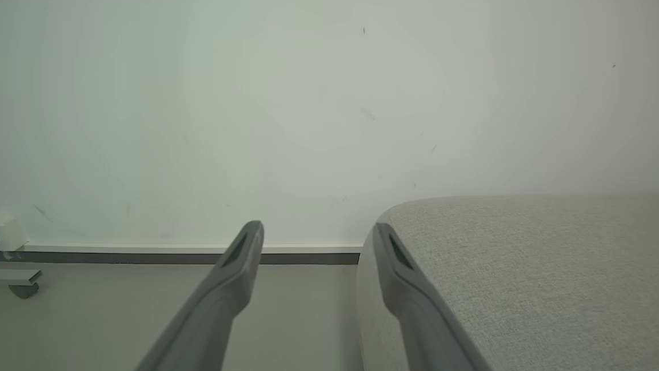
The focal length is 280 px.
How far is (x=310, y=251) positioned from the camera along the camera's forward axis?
2.587 ft

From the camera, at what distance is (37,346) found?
546 millimetres

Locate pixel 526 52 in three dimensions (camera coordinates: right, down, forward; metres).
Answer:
(0.406, -0.275, 0.601)

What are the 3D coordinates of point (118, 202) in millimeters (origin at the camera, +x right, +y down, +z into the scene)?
(-570, 45, 727)

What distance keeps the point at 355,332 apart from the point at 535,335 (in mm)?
452

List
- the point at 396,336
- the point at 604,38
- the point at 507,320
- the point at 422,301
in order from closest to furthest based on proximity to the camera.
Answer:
the point at 422,301, the point at 507,320, the point at 396,336, the point at 604,38

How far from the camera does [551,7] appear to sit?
0.567 meters

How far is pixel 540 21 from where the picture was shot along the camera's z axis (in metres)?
0.578

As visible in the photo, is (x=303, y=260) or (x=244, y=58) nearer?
(x=244, y=58)

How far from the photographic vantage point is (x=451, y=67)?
0.613 m

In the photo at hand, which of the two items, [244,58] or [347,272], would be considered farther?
[347,272]

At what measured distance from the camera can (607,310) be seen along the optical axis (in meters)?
0.235

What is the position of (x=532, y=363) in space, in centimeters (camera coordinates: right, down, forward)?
(16.2, 14.1, 20.8)

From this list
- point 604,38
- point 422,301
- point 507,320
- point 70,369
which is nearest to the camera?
point 422,301

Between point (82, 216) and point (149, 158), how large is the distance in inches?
11.70

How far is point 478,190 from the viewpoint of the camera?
731 mm

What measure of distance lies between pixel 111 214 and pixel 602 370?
38.63 inches

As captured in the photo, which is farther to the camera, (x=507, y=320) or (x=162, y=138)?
(x=162, y=138)

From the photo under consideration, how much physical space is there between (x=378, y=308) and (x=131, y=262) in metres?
0.805

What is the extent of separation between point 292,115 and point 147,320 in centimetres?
59.7

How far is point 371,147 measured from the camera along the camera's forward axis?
682 mm

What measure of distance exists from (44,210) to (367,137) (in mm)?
906

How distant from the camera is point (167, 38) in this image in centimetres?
58.0
